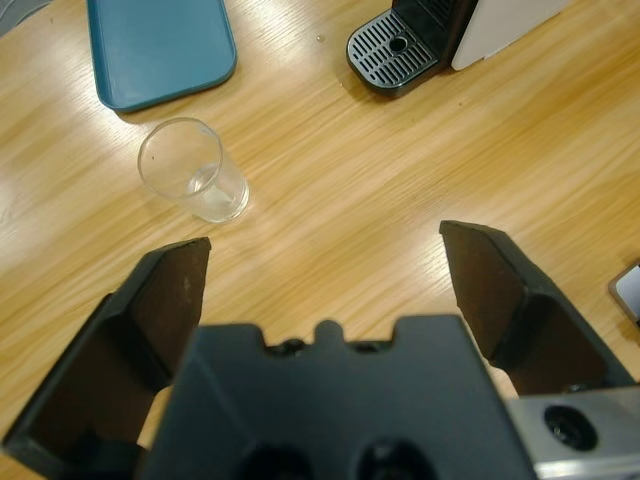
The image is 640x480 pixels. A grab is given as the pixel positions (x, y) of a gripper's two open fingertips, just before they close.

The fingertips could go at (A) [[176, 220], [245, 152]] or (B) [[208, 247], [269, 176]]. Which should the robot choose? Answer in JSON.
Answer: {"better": "A", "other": "misses"}

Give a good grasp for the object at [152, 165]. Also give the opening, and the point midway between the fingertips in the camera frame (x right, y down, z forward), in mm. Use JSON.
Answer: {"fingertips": [[158, 205], [226, 135]], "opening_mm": 90, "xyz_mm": [-123, -82, 274]}

